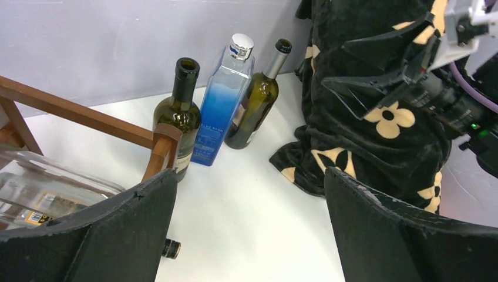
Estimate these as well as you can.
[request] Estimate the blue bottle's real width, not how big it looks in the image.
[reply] About 57 mm.
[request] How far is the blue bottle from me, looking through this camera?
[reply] About 386 mm.
